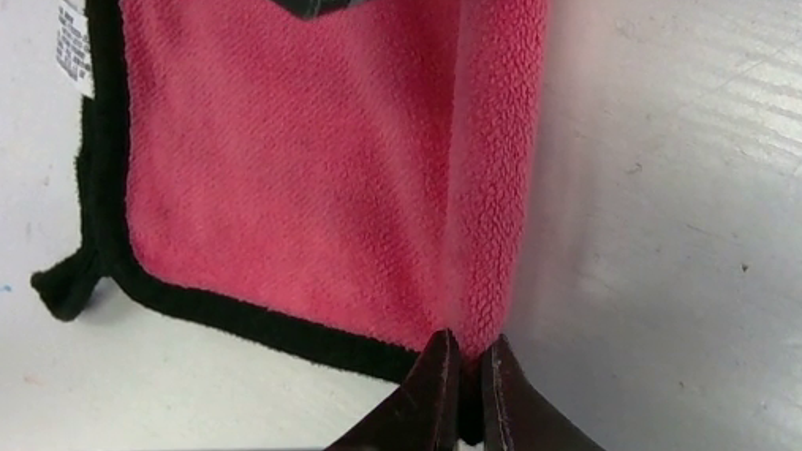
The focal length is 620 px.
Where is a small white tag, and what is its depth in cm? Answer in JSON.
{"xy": [73, 27], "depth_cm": 20.6}
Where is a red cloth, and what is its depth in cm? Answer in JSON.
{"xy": [329, 170], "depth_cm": 16.7}
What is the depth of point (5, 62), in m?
0.222
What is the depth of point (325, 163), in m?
0.167
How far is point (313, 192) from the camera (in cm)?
16.9
